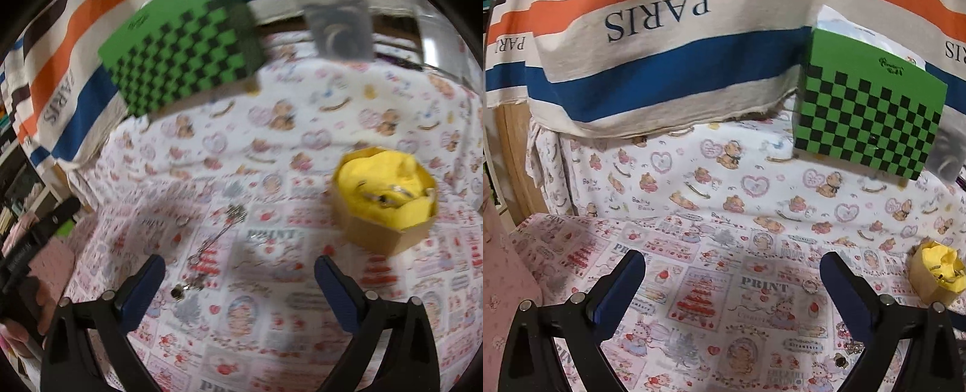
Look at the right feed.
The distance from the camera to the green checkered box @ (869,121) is 17.8 centimeters.
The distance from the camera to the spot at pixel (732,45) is 19.3 centimeters.
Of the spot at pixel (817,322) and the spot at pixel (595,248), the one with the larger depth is the spot at pixel (595,248).
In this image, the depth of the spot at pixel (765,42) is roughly 20.0 centimeters.
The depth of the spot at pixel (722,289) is 21.9 centimeters.
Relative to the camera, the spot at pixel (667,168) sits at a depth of 28.9 centimeters.
